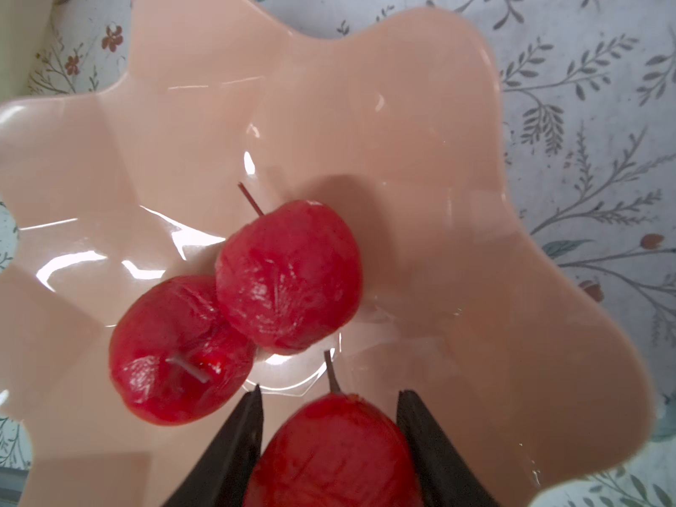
Work out how far the spot at pixel 522,259 is from the camera's viewpoint.
about 9.1 centimetres

checking depth order, the spot at pixel 445,128 or the spot at pixel 344,330 nearer the camera?
the spot at pixel 445,128

What's the depth of the spot at pixel 466,151 in this frame?
about 9.2 centimetres

How far off is the spot at pixel 36,107 from whoever took this picture?
about 11.2 centimetres

